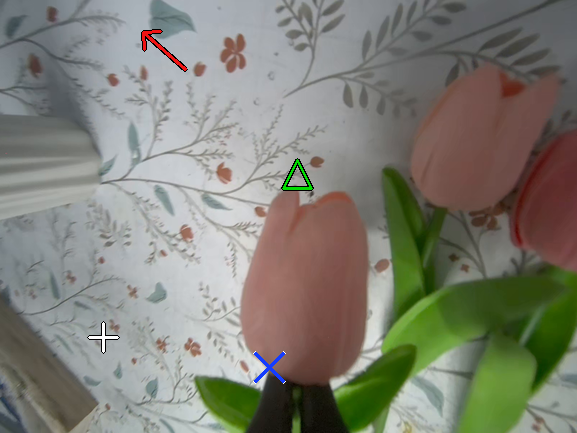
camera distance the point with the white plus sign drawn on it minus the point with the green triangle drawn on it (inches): 5
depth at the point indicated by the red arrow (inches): 6
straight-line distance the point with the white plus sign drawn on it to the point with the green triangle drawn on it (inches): 10
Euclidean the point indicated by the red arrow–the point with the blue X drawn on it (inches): 7
